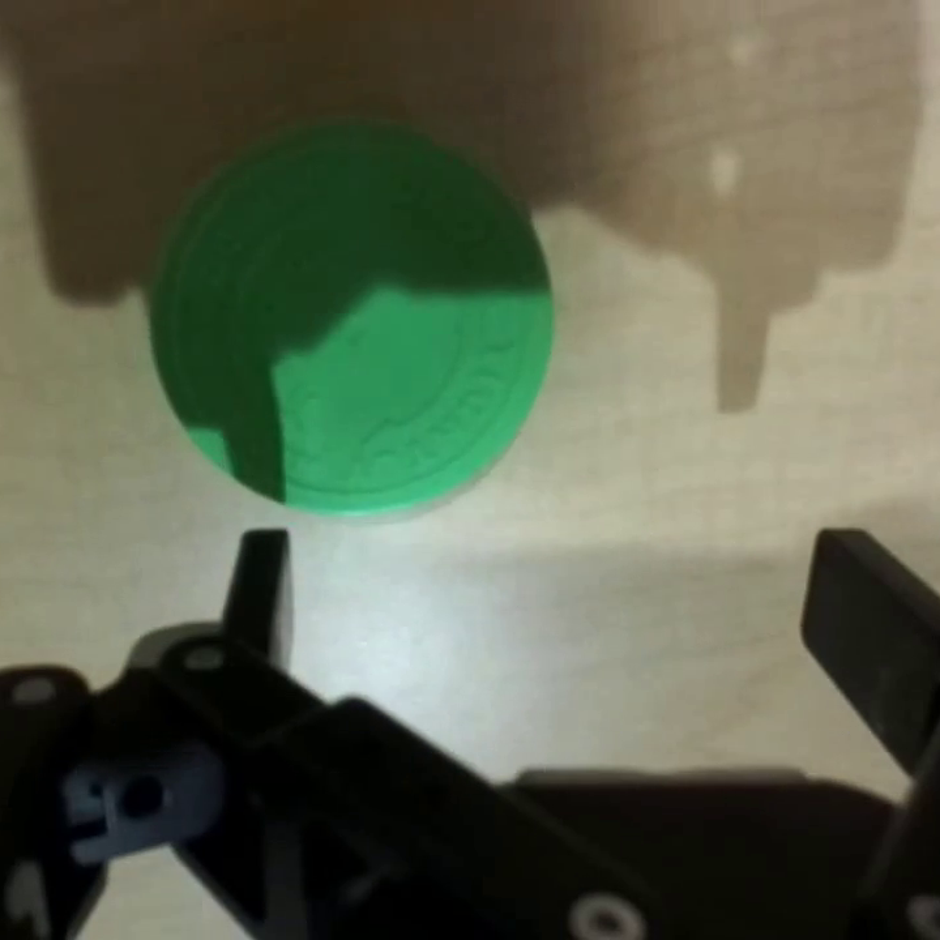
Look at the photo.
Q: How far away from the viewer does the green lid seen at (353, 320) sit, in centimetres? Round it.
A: 17 centimetres.
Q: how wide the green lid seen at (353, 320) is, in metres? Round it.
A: 0.07 metres.
